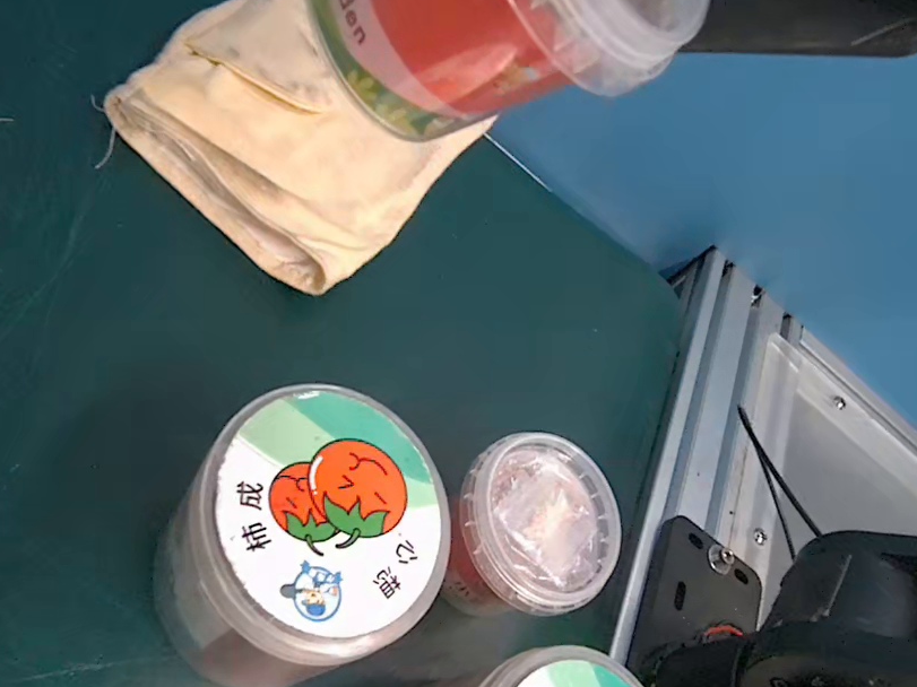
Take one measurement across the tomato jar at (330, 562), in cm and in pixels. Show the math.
True size ≈ 7.9 cm
Opposite edges: (193, 482), (422, 616)
Size in the image = sqrt((422 - 193)^2 + (616 - 482)^2) = 265 px
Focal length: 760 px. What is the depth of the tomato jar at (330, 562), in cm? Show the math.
Depth = focal length * true size / size in the image = 760 * 7.9 / 265 = 22.7 cm
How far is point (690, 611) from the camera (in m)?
0.40
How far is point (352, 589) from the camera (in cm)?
23.0
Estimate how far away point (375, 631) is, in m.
0.23
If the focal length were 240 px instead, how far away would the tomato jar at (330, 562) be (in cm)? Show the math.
Depth = focal length * true size / size in the image = 240 * 7.9 / 265 = 7.2 cm
